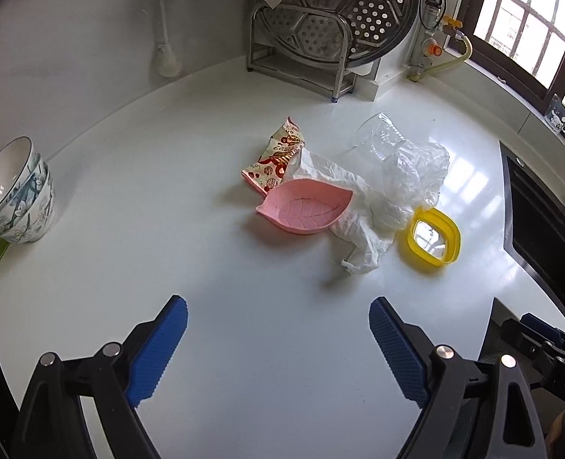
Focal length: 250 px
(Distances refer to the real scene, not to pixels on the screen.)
Q1. How far are point 251,183 and point 472,292 from each other?
A1. 28.9 cm

Q2. What's the distance from my viewpoint to point 472,292?
A2. 23.1 cm

Q3. Do you think point 106,165 or point 202,223 is closer to the camera?
A3. point 202,223

Q4. What's the camera's distance to point 251,183?
A4. 26.2 cm

Q5. Which object lies further away from the lens, point 87,182 or point 270,91?
A5. point 270,91

Q6. How far off is point 345,105 from whoever took this picture?
A6. 41.7 cm

Q7. Measure point 202,223 to point 87,182, straight line.
A7. 20.2 cm

